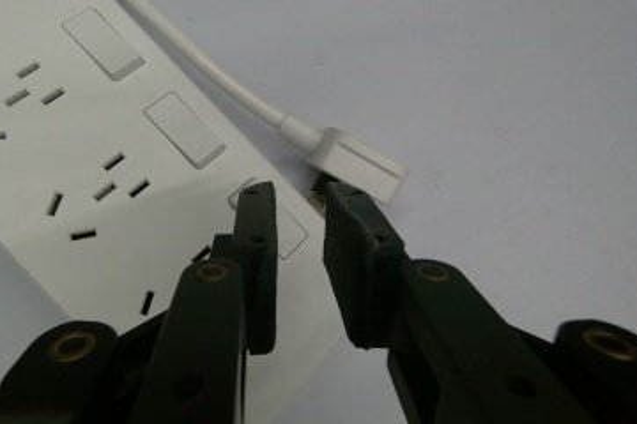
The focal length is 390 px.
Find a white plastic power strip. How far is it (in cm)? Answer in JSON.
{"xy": [62, 126], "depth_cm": 13.2}
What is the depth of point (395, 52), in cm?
20.7
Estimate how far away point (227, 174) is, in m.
0.142
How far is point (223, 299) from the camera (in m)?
0.067
